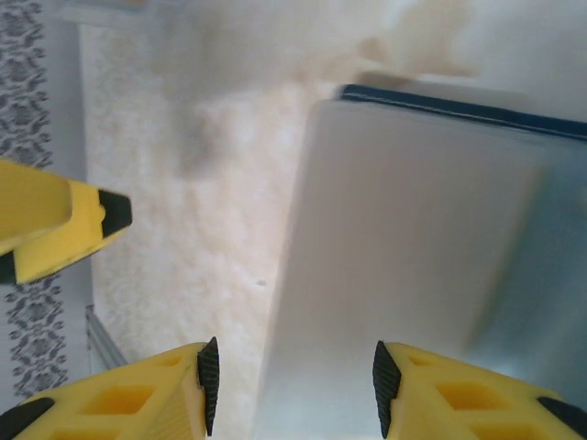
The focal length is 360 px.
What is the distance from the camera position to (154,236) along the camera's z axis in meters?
0.312

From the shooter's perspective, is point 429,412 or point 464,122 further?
point 464,122

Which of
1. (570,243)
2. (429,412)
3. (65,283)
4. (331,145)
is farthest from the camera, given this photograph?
(65,283)

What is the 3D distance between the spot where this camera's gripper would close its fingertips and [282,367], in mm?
96

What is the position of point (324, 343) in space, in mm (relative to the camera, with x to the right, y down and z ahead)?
(13, 52, 157)

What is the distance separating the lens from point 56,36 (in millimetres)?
520

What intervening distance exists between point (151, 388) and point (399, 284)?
0.282 ft

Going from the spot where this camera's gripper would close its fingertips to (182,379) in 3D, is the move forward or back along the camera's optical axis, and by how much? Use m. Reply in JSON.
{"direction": "back", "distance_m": 0.022}

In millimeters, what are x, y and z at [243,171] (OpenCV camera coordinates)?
(-27, -28, 196)

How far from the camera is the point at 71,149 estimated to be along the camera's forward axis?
552 mm

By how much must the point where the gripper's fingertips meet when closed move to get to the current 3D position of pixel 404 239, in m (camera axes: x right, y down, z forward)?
(0.037, -0.030, 0.028)

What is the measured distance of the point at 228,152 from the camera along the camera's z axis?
20.6cm

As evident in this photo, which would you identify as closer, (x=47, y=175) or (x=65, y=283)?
(x=47, y=175)

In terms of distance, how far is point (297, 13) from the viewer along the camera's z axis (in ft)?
0.503

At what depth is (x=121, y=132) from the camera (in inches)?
14.36

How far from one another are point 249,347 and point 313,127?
5.04 inches

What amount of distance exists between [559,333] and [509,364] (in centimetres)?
1.4

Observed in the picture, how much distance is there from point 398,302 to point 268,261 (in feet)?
0.253

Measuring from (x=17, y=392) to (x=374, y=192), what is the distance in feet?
2.235

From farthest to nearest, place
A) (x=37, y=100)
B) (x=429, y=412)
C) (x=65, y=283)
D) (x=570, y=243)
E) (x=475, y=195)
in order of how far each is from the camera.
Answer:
(x=65, y=283) → (x=37, y=100) → (x=475, y=195) → (x=570, y=243) → (x=429, y=412)

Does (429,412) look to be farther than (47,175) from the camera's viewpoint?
No

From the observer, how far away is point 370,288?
135 mm

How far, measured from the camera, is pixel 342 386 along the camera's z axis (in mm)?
150

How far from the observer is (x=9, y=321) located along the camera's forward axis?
53.4cm

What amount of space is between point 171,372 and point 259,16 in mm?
165

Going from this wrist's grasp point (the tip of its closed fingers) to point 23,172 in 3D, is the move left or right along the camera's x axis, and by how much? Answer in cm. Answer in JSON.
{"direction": "left", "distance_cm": 8.1}

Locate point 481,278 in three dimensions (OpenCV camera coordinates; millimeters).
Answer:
(54, 16, 103)
